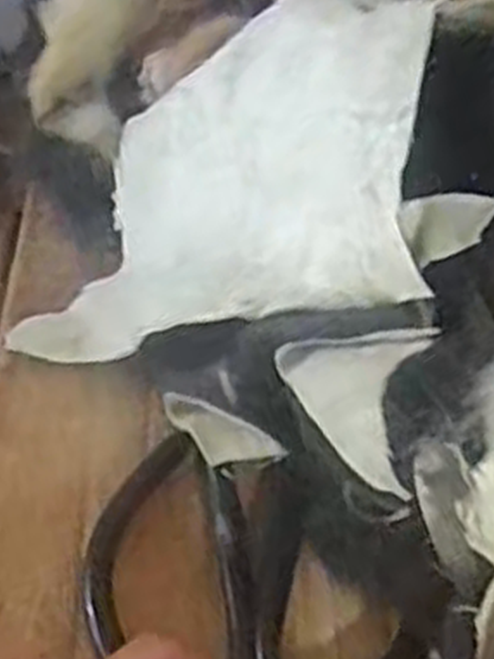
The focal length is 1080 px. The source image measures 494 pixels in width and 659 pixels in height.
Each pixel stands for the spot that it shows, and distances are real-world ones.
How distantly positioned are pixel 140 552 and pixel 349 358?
9.6cm

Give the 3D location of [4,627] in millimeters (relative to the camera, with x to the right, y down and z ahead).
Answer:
(-76, 92, 337)

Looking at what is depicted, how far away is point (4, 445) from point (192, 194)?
117 millimetres

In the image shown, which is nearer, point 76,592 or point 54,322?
point 76,592

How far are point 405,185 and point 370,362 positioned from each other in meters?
0.06

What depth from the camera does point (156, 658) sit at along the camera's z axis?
280mm

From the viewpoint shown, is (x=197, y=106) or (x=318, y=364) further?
(x=197, y=106)

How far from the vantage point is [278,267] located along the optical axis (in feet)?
1.24

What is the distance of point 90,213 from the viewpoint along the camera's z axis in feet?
1.53

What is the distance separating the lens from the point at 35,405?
0.40 metres

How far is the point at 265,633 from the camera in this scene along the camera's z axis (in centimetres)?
33.3

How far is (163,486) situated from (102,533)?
26 millimetres

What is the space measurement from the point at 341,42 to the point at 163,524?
17.6 centimetres

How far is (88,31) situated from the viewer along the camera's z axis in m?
0.54

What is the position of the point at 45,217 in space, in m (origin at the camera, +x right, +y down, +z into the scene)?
(-0.089, -0.050, 0.481)

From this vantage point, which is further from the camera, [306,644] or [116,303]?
[116,303]

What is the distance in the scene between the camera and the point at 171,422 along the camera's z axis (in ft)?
1.24

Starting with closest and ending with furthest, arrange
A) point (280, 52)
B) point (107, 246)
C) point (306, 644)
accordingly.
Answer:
point (306, 644) → point (280, 52) → point (107, 246)

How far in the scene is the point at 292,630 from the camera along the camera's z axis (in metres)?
0.33

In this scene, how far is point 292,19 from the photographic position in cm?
39.8

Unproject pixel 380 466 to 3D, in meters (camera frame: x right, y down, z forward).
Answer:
(0.040, 0.041, 0.326)

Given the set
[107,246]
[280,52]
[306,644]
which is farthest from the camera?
[107,246]

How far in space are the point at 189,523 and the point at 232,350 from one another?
0.198 ft
